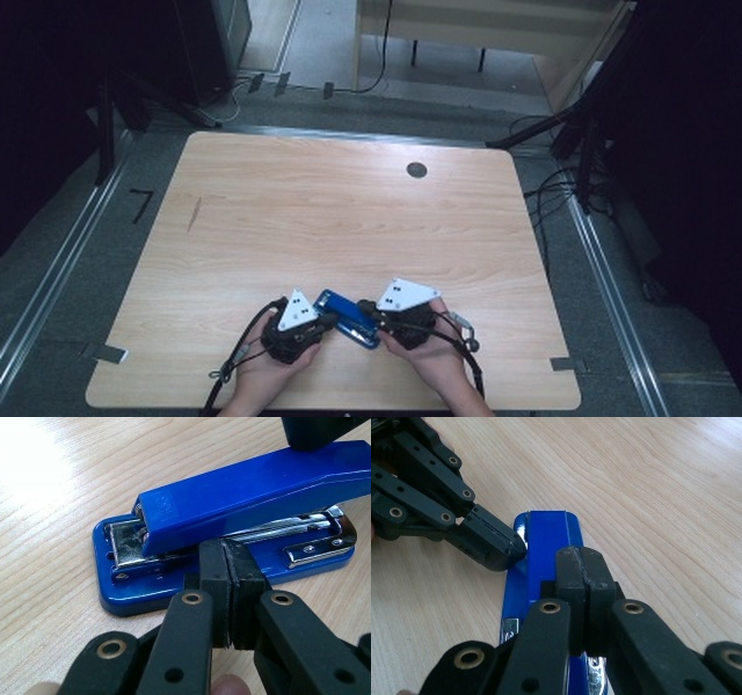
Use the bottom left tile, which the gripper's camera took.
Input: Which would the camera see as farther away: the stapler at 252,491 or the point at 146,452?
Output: the point at 146,452
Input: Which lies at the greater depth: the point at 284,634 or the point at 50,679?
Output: the point at 50,679
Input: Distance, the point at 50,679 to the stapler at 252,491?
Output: about 10.3 cm
